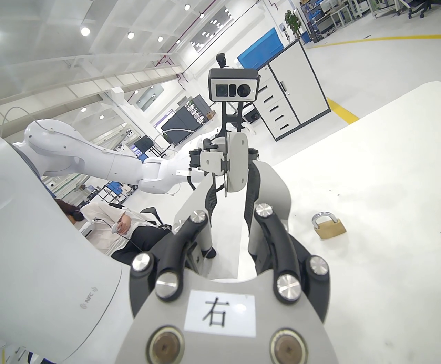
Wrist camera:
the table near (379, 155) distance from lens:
0.33 metres.
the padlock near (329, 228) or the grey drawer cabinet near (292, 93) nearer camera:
The padlock.
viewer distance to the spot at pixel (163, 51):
5.94 metres.
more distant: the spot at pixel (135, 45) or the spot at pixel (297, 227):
The spot at pixel (135, 45).
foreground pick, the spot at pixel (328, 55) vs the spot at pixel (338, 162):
The spot at pixel (338, 162).
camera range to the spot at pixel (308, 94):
2.00 metres.
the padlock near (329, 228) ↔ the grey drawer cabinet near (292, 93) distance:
2.13 metres.
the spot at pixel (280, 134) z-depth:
2.32 metres.
